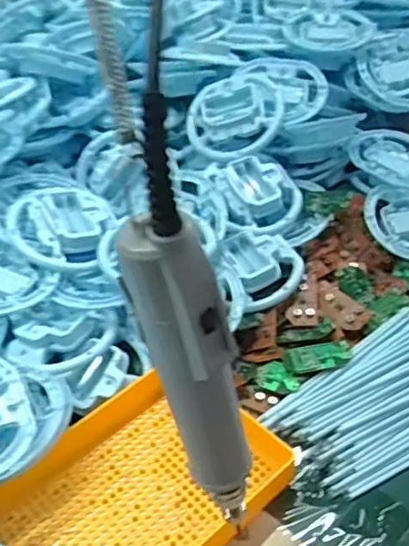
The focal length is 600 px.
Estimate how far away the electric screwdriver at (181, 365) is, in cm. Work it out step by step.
Edge pixels: (132, 217), (238, 520)
Actual span across the view ≈ 15.0 cm
Apparent span = √((238 - 132)² + (520 - 217)²) = 321 px
Depth = focal length × actual span / apparent span = 600 × 15.0 / 321 = 28.0 cm
